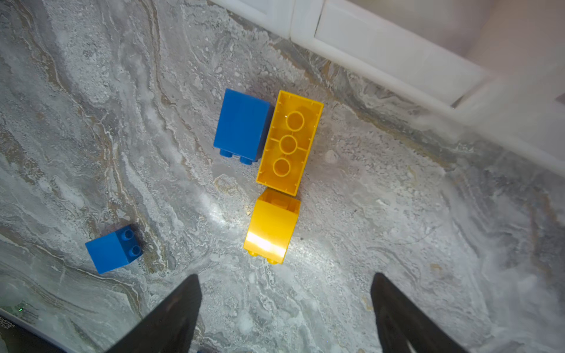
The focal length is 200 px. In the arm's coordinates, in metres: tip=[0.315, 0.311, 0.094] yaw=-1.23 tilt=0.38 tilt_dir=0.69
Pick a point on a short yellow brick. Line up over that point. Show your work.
Short yellow brick: at (271, 226)
Spot straight below the gripper: (292, 241)
Gap right in the image: about -0.016 m
Gap up in the image: about 0.009 m
Image right, in the arm's axes = (cos(yaw), sin(yaw)) = (cos(-1.23), sin(-1.23)) = (0.334, -0.942)
Image up, in the arm's axes = (-sin(yaw), cos(yaw)) = (0.942, 0.334)
Move = gap right * image right + gap up * image up = -0.016 * (0.334, -0.942) + 0.009 * (0.942, 0.334) = (0.003, 0.018) m
New position = tip + move = (0.315, 0.311) + (0.003, 0.018) = (0.318, 0.329) m
Length of the move = sqrt(0.003^2 + 0.018^2) = 0.018 m
Lined up to begin with (within 0.02 m)? 0.018 < 0.02, so yes
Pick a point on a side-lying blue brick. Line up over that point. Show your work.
Side-lying blue brick: at (241, 125)
Spot straight below the gripper: (292, 241)
Gap right in the image: about -0.037 m
Gap up in the image: about 0.076 m
Image right, in the arm's axes = (cos(yaw), sin(yaw)) = (cos(-1.23), sin(-1.23)) = (0.334, -0.942)
Image up, in the arm's axes = (-sin(yaw), cos(yaw)) = (0.942, 0.334)
Move = gap right * image right + gap up * image up = -0.037 * (0.334, -0.942) + 0.076 * (0.942, 0.334) = (0.059, 0.060) m
New position = tip + move = (0.315, 0.311) + (0.059, 0.060) = (0.374, 0.371) m
Length of the move = sqrt(0.059^2 + 0.060^2) = 0.084 m
Lined up to begin with (within 0.02 m)? 0.084 >= 0.02, so no
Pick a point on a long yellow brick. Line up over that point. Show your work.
Long yellow brick: at (288, 143)
Spot straight below the gripper: (292, 241)
Gap right in the image: about -0.005 m
Gap up in the image: about 0.064 m
Image right, in the arm's axes = (cos(yaw), sin(yaw)) = (cos(-1.23), sin(-1.23)) = (0.334, -0.942)
Image up, in the arm's axes = (-sin(yaw), cos(yaw)) = (0.942, 0.334)
Move = gap right * image right + gap up * image up = -0.005 * (0.334, -0.942) + 0.064 * (0.942, 0.334) = (0.059, 0.026) m
New position = tip + move = (0.315, 0.311) + (0.059, 0.026) = (0.374, 0.337) m
Length of the move = sqrt(0.059^2 + 0.026^2) = 0.064 m
Lined up to begin with (within 0.02 m)? 0.064 >= 0.02, so no
